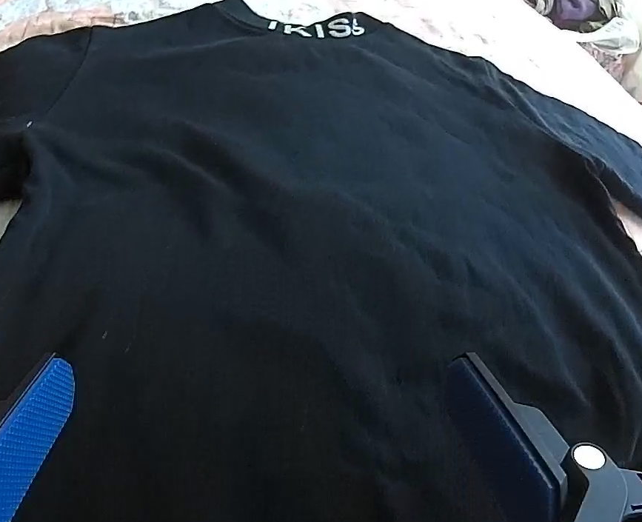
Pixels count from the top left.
Determine the distance from the sweater at (x=292, y=281) to point (x=15, y=120). In mm, please. Answer in JSON.
Answer: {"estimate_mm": 189}
Estimate how far from the lens point (x=574, y=48) is. In mm, please. Answer in JSON.
Answer: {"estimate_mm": 596}
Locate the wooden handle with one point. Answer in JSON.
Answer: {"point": null}
